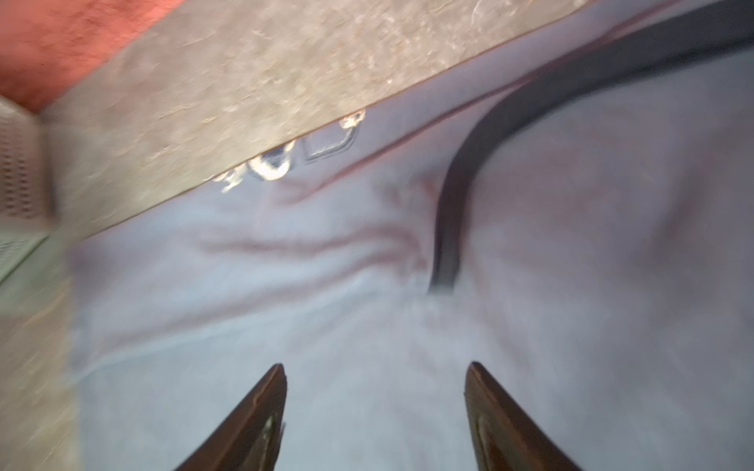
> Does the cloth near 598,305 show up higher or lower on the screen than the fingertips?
The cloth near 598,305 is higher in the image.
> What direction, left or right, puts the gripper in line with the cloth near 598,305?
Right, that's it.
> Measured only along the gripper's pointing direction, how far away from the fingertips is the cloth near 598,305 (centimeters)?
Roughly 4.9 cm ahead of the tips.
